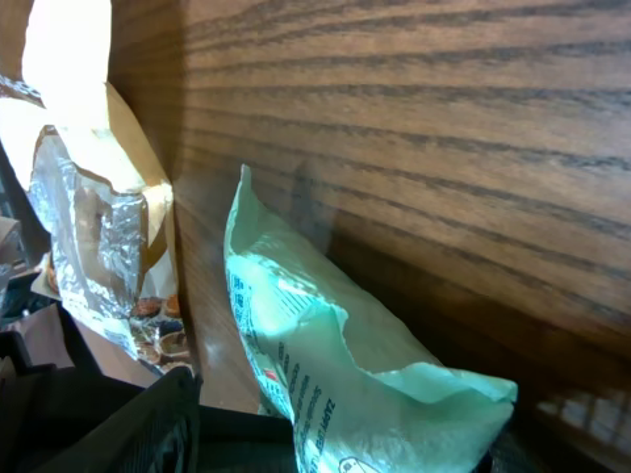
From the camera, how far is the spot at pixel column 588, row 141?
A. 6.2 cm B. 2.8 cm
A
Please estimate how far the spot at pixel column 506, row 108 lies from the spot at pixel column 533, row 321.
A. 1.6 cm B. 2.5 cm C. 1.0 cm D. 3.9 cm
D
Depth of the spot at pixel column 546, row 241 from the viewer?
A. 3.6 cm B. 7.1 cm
B
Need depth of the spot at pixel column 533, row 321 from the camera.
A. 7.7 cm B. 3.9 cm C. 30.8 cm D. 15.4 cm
A
